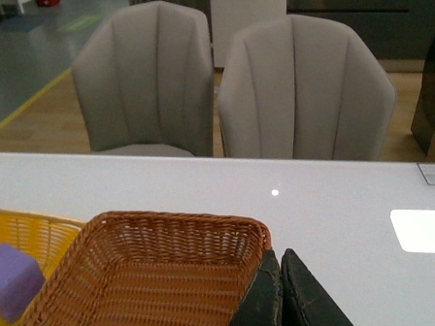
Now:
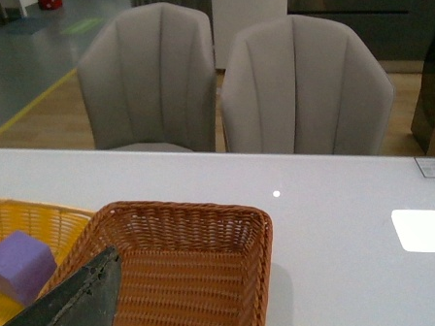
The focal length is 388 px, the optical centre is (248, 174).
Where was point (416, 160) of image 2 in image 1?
[418, 166]
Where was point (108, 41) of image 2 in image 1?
[103, 40]
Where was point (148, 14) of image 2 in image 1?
[144, 12]
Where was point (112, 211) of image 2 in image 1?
[103, 221]
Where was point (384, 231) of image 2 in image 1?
[387, 241]
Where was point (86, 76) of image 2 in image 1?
[82, 75]
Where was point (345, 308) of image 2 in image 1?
hidden
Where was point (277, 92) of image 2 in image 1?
[276, 94]
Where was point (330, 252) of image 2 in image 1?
[331, 264]
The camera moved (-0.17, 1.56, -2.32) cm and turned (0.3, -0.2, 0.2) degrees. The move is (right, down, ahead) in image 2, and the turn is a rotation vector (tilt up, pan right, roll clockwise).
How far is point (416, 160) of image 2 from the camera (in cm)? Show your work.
Match in image 1: (418, 166)
Lens distortion: small
With the camera's turn undone = (418, 166) rotated by (-0.3, 0.2, -0.2) degrees = (420, 167)
Parallax in y = 167 − 160 = 7 px, too small to triangulate
Estimated depth ≈ 79.8 cm
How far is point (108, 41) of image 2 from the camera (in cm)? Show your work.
Match in image 1: (103, 40)
Lens distortion: small
With the camera's turn undone = (103, 40) rotated by (-0.3, 0.2, -0.2) degrees = (104, 43)
Parallax in x = 104 − 108 = -4 px, too small to triangulate
Estimated depth ≈ 115.9 cm
